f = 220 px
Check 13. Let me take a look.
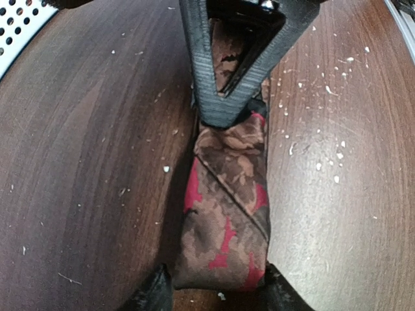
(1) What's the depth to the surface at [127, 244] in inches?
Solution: 4.1 in.
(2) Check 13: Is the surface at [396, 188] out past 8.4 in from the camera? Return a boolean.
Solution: False
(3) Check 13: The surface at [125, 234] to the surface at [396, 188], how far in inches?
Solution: 6.6 in.
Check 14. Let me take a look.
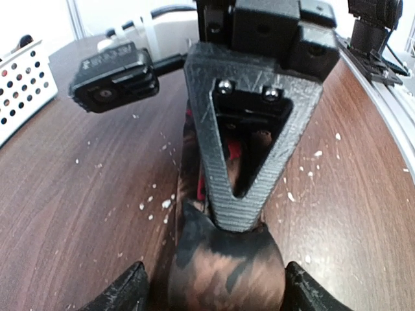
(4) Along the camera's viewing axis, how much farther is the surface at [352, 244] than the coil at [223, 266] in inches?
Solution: 1.2 in.
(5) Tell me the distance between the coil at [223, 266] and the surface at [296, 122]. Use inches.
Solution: 2.6 in.
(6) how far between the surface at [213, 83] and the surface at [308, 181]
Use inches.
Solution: 3.5 in.
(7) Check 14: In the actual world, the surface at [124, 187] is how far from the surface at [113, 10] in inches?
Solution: 26.2 in.
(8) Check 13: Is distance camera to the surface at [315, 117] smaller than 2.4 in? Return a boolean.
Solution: False
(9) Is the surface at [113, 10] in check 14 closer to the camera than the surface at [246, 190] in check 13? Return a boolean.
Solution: False
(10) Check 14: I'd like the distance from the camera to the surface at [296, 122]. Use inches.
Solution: 3.5 in.
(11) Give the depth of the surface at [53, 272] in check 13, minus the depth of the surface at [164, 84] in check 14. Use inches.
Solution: -5.2 in.
